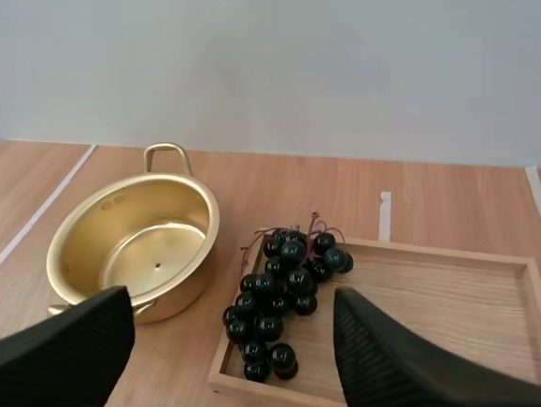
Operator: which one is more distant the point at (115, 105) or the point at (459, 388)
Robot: Probably the point at (115, 105).
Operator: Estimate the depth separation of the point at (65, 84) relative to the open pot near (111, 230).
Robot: About 94 millimeters.
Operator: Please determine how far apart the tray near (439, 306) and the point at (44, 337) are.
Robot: Looks like 319 millimeters.
